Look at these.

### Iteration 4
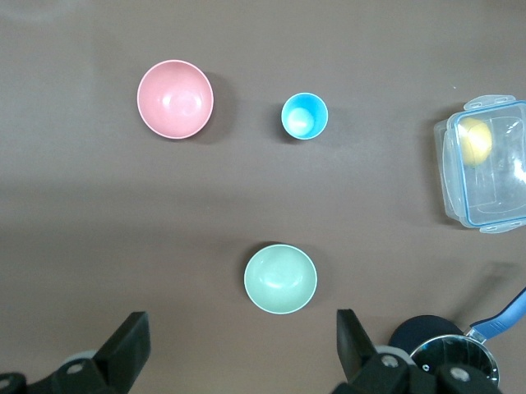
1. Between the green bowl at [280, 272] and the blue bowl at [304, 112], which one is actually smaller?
the blue bowl
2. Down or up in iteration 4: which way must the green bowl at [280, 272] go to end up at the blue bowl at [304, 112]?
up

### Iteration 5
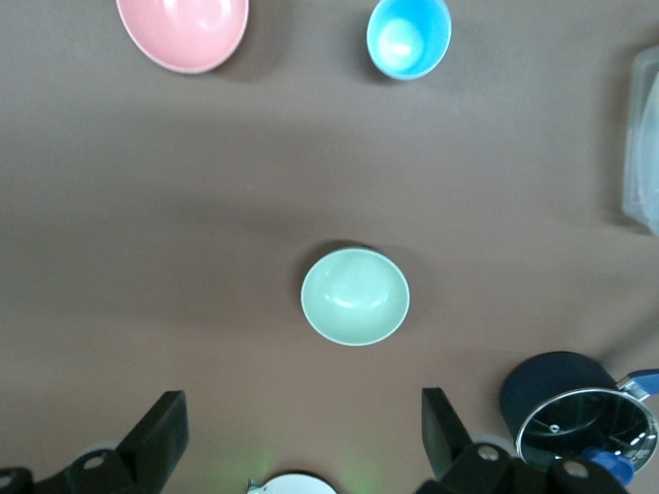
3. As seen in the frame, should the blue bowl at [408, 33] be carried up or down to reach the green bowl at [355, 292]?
down
